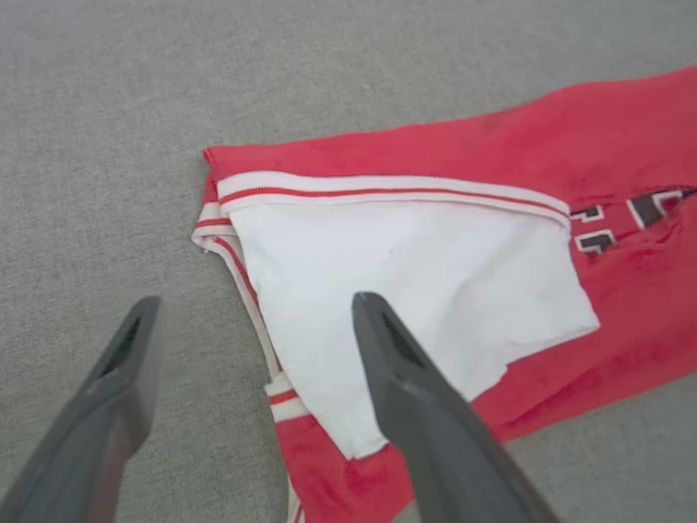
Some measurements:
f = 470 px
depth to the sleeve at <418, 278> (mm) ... 228
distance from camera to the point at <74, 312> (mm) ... 210
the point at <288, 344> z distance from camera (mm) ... 211
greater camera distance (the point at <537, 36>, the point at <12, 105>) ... point at <537, 36>
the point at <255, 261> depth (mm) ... 220
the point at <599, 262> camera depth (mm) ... 251
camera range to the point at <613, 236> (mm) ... 265
